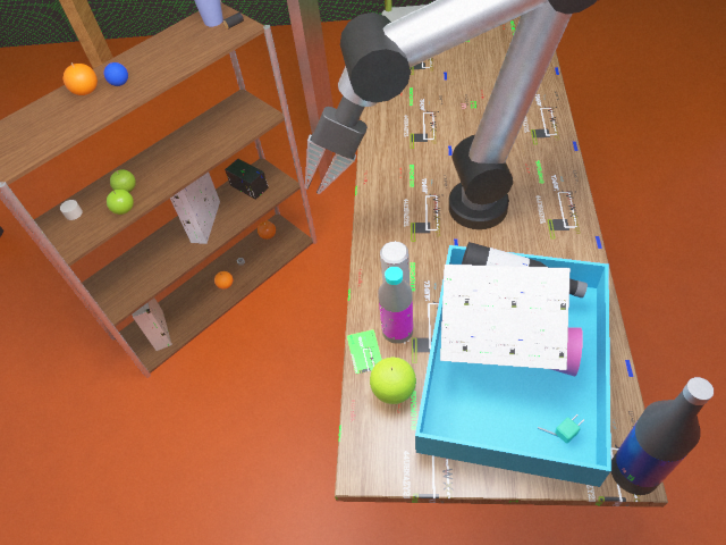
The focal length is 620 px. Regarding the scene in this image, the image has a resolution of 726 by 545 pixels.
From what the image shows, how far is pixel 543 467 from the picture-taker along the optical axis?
3.206ft

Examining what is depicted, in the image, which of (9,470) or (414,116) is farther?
(9,470)

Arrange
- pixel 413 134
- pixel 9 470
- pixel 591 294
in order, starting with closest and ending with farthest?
pixel 591 294
pixel 413 134
pixel 9 470

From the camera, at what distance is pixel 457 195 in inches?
53.22

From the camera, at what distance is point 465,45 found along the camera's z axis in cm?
174.2

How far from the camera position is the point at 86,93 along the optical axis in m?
1.528

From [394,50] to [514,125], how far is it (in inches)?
12.26

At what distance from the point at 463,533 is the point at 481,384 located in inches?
31.41

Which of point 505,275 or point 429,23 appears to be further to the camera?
point 505,275

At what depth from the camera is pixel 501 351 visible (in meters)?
1.025

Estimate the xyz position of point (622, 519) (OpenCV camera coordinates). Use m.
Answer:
(0.715, 0.681, 1.701)

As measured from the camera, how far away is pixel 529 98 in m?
1.105

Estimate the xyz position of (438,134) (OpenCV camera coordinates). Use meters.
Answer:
(0.187, -0.342, 1.529)

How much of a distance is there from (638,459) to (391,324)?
453 millimetres

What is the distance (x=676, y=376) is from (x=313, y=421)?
115.2 centimetres

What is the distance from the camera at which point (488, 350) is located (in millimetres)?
1031

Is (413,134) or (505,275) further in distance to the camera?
(413,134)

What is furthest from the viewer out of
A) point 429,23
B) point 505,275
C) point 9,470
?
point 9,470

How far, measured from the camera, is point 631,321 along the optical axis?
6.790ft

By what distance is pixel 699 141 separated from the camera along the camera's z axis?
255.2 cm

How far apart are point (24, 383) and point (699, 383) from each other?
6.873ft

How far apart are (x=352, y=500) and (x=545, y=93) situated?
44.15 inches

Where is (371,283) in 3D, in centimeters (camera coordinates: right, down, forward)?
(1.8, 2.2, 127.2)
